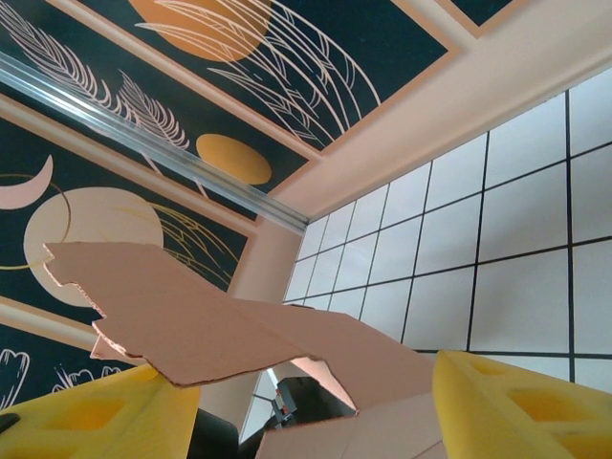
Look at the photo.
Distance from the surface at [568, 147] to the surface at [124, 32]? Use centimeters. Number only.
=> 63.9
Distance from the surface at [171, 62] to the surface at [268, 382]? Use centimeters. Number only.
=> 60.7
Distance from the surface at [38, 92] to the surface at [376, 116]? Use centimeters. Number only.
=> 67.8
camera to the surface at [38, 92] distance pls
Use centimeters. Number only.
=> 75.6
Work out how far the surface at [171, 62] is from the camera's viewpoint. Use centimeters. Number only.
=> 62.4
